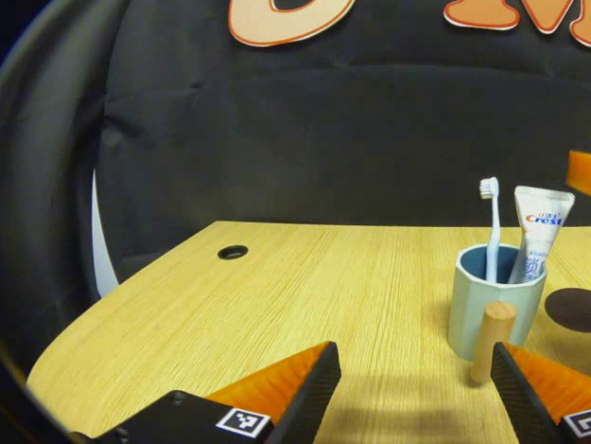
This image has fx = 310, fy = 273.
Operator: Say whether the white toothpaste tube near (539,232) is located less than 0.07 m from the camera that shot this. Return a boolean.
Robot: false
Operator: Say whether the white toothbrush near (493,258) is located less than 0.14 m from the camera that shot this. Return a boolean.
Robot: false
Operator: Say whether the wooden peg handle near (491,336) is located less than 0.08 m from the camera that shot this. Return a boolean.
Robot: false
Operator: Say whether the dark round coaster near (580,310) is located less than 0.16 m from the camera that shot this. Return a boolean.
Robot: false
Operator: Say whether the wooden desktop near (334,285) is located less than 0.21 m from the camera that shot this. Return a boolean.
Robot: false
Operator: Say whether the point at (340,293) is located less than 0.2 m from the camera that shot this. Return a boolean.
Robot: false
